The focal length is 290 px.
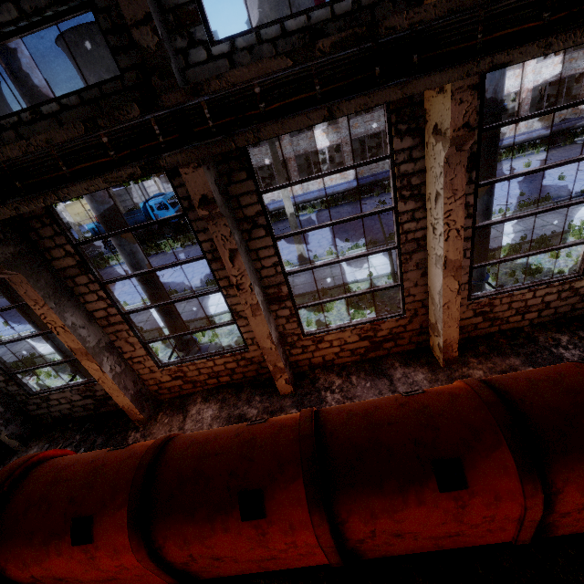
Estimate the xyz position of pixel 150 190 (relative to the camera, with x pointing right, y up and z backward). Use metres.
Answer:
(-23.69, 16.99, -48.75)

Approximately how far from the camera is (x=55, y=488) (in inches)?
212

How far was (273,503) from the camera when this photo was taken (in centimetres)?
451

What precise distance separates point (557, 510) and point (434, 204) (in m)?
5.31

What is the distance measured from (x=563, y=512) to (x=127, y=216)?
31.6m

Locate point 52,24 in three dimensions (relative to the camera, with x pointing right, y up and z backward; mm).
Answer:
(-3964, 4432, -4832)

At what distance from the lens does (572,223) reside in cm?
1275

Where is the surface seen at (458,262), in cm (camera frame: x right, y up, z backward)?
(357, 64, -626)

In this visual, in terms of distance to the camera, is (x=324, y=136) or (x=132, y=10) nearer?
(x=132, y=10)

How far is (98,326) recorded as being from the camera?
786 cm

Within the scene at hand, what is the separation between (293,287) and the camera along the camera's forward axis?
14.4 m

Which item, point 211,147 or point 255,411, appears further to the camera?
point 255,411

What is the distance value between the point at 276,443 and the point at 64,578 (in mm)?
4580

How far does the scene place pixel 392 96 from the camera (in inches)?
178

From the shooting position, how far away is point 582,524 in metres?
4.46

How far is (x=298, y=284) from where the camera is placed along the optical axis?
14508 mm

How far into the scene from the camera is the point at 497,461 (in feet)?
13.6

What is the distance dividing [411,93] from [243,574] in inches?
341

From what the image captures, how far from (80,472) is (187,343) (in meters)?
4.52

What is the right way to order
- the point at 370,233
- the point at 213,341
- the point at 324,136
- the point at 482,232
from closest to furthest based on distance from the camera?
the point at 482,232, the point at 213,341, the point at 370,233, the point at 324,136

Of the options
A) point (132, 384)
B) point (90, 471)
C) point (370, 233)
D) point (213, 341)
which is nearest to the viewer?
point (90, 471)

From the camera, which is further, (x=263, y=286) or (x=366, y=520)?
(x=263, y=286)

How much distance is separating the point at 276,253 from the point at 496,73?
5.89 m
